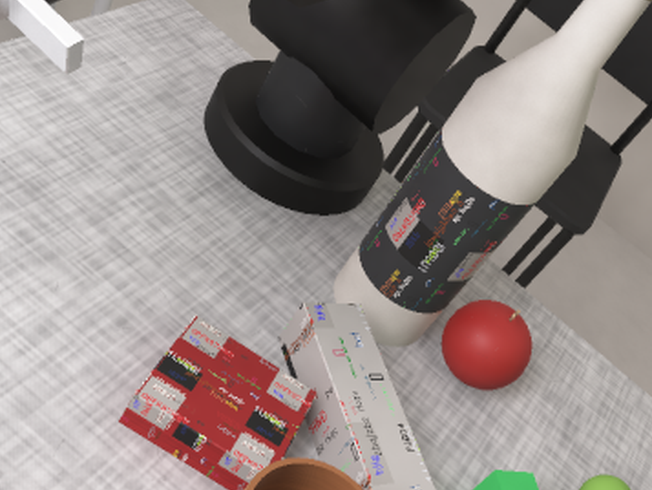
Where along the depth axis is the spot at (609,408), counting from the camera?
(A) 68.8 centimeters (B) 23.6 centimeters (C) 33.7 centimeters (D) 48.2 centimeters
(A)
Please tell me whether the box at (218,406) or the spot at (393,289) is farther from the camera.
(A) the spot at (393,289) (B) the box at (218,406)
(A)
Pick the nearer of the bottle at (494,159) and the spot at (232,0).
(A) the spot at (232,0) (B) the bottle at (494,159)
(B)
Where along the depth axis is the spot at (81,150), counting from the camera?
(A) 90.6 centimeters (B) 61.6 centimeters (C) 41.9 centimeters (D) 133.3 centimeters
(B)
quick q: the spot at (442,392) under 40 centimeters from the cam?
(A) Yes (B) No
(B)
